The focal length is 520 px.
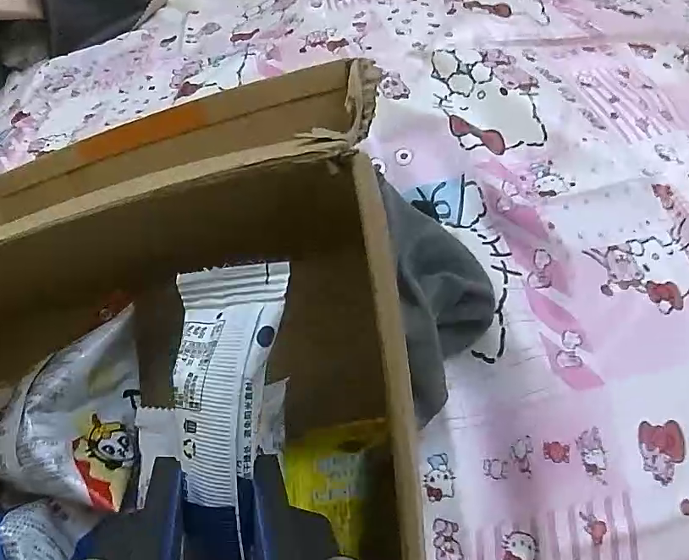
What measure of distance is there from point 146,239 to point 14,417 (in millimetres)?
101

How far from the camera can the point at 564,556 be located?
201mm

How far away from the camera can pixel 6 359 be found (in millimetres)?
267

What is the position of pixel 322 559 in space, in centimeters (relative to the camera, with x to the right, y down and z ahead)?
(-0.2, 4.6, 7.8)

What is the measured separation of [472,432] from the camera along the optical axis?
0.253 meters

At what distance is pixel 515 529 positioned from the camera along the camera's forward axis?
0.714 ft

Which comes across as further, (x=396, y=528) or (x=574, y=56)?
(x=574, y=56)

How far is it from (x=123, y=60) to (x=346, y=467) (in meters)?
0.663

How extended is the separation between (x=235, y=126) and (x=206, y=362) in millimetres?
244

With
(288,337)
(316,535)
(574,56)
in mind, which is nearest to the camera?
(316,535)

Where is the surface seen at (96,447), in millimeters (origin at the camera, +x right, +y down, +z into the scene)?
(-106, 73, 199)

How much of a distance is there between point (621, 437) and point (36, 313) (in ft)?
1.063

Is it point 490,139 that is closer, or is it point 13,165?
point 490,139

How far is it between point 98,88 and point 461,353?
56.0 centimetres

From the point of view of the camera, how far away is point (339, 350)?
0.241 metres

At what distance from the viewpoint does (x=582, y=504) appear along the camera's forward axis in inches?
8.31

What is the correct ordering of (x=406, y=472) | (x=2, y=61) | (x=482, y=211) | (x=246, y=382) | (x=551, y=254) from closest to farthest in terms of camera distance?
1. (x=246, y=382)
2. (x=406, y=472)
3. (x=551, y=254)
4. (x=482, y=211)
5. (x=2, y=61)

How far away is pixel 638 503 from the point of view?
0.202 metres

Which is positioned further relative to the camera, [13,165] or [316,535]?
[13,165]

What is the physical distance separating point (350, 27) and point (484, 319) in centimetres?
37.7

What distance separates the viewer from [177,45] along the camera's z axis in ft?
2.065

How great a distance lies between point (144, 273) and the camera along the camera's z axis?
0.766 ft

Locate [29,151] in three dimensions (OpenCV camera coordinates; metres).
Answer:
(-0.347, -0.158, 0.504)
